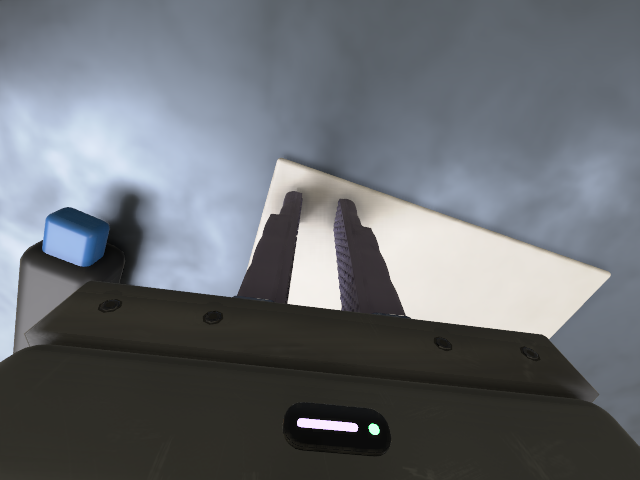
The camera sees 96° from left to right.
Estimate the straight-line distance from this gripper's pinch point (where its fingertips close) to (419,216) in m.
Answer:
0.07

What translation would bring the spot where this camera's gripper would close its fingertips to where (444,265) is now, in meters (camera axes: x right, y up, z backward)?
(0.099, -0.041, -0.021)

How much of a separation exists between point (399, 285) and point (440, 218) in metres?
0.06

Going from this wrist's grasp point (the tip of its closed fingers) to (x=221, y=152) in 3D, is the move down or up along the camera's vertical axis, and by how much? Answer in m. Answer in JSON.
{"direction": "up", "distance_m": 0.038}

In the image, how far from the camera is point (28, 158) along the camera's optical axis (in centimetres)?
19.6

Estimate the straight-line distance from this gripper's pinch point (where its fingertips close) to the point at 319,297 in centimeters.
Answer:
7.8

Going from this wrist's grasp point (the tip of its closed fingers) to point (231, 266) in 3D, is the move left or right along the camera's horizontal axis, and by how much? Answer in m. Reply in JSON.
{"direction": "left", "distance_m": 0.071}

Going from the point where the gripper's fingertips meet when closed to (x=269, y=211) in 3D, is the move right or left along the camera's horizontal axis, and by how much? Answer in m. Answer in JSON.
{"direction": "left", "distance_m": 0.035}

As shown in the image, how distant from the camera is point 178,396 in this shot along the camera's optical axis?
5.2cm

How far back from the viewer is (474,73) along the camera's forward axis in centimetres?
17.3

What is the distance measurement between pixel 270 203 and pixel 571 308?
0.27m

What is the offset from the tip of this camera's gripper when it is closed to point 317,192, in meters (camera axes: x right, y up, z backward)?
(-0.001, 0.012, 0.006)

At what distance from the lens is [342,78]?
0.572 feet

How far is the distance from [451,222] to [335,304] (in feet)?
0.37

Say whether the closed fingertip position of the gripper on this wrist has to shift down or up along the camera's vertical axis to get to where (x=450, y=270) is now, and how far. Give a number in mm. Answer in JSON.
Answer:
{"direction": "down", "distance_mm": 45}

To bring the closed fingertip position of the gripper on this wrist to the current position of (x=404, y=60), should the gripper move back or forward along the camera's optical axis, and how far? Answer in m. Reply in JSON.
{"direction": "back", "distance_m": 0.037}

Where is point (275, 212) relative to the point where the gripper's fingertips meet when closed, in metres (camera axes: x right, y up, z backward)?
(-0.031, -0.001, 0.000)

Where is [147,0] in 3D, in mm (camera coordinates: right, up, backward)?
(-94, 130, -157)

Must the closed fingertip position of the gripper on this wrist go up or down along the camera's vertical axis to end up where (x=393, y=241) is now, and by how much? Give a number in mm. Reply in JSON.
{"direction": "down", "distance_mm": 22}

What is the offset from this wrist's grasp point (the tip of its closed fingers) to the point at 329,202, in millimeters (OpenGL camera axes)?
(8, 6, 3)
